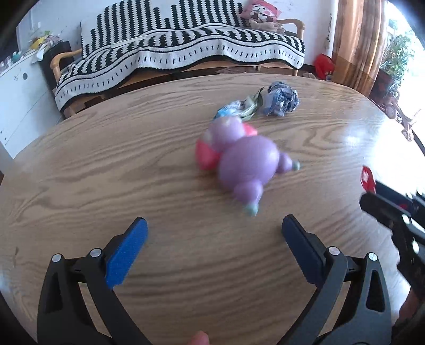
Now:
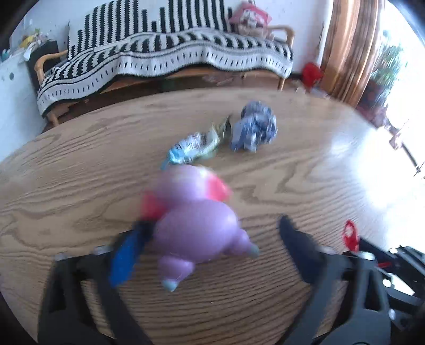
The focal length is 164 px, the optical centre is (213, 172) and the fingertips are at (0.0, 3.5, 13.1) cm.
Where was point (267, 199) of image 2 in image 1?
[297, 149]
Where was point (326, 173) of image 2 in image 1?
[342, 137]
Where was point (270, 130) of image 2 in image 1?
[294, 101]
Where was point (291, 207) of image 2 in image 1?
[316, 157]
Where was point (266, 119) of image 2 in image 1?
[290, 91]
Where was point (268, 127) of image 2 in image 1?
[292, 98]
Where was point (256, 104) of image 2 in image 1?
[279, 83]
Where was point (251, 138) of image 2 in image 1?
[280, 105]
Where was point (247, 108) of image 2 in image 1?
[272, 85]
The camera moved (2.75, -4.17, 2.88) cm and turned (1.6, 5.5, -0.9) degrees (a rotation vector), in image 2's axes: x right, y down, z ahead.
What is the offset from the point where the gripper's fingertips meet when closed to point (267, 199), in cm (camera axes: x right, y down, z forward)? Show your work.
Match in image 1: (297, 149)
Lens distortion: too large to triangulate
Estimated depth ~ 13.8 cm
Right of the camera ~ 4.8 cm
Down from the camera ~ 2.4 cm
Offset = (right, down, depth) - fingertips = (4.8, 2.4, 13.8) - (0.0, 3.5, 13.1) = (4.8, -1.1, 0.7) cm
Between the fingers? maybe
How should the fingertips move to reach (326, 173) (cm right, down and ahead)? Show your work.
Match in image 1: (342, 137)
Lens distortion: too large to triangulate
Estimated depth ~ 16.3 cm
Right of the camera ~ 13.6 cm
Down from the camera ~ 0.2 cm
Offset = (right, down, depth) - fingertips = (13.6, 0.2, 16.3) - (0.0, 3.5, 13.1) = (13.6, -3.3, 3.2) cm
Between the fingers? no
